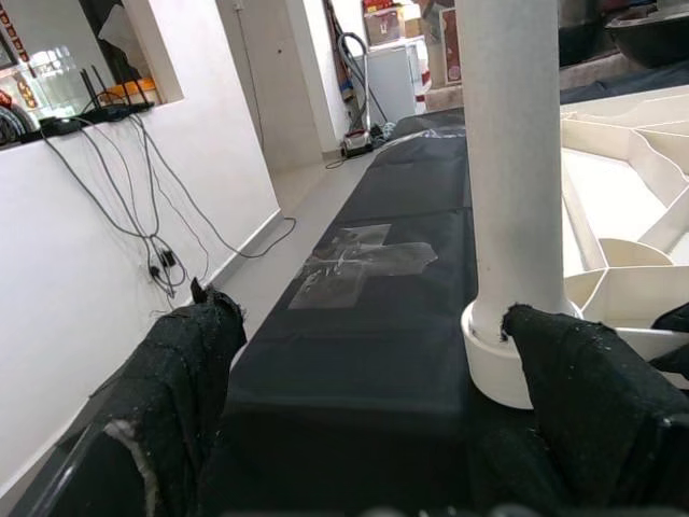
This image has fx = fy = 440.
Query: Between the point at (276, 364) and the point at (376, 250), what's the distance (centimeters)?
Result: 15.1 centimeters
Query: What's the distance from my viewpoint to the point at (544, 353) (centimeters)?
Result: 8.9 centimeters
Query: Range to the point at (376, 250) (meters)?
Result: 0.377 meters
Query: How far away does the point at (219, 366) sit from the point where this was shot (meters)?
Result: 0.087 meters
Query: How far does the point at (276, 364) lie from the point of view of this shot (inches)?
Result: 10.3 inches
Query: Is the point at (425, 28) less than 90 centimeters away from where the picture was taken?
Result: no
